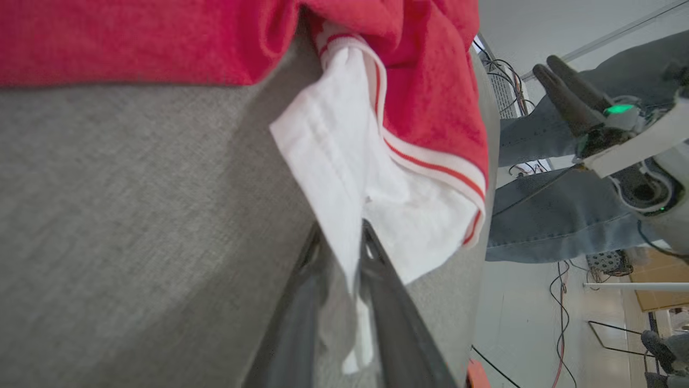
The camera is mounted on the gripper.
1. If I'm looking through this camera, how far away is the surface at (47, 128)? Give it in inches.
roughly 2.8 inches
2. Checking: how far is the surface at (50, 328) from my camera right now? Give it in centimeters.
roughly 6.3 centimeters
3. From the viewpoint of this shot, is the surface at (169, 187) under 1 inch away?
nope
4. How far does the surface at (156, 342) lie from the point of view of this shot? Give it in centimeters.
roughly 7.5 centimeters
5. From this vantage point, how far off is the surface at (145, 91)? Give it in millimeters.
roughly 87 millimeters
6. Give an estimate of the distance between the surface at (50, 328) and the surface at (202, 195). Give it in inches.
roughly 2.0 inches
